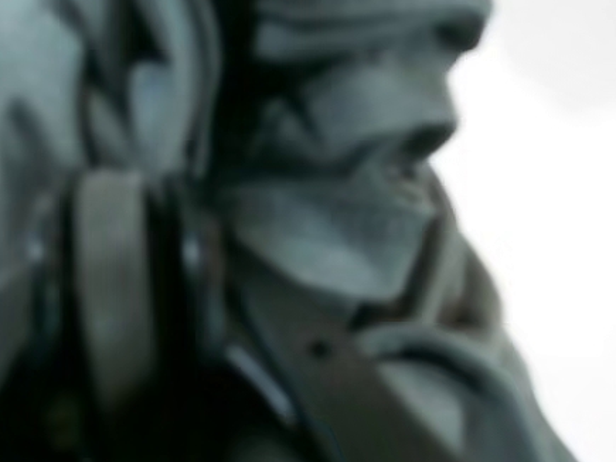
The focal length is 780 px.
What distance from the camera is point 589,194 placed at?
0.940 feet

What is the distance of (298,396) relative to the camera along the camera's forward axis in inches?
3.00

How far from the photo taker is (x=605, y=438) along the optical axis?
10.40 inches

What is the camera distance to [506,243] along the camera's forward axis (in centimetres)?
27.1

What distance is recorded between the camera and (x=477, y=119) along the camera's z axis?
27.9 cm

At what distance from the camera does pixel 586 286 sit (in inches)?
10.89

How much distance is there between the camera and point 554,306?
27.1 centimetres
